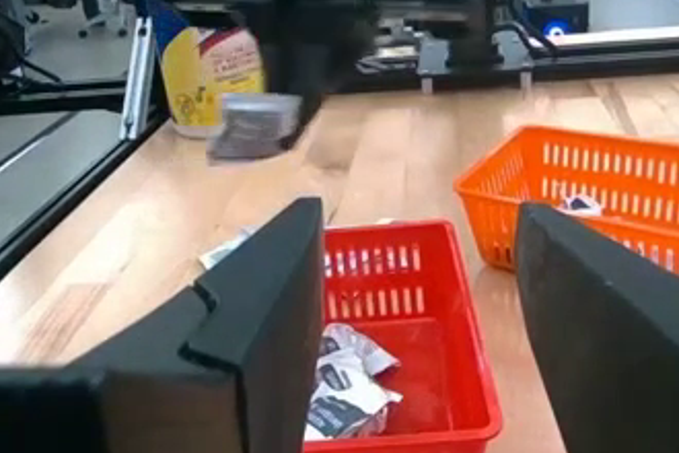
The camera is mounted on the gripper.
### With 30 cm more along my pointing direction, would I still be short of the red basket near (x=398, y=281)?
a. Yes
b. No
b

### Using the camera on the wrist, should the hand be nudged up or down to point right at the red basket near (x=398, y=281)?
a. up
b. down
b

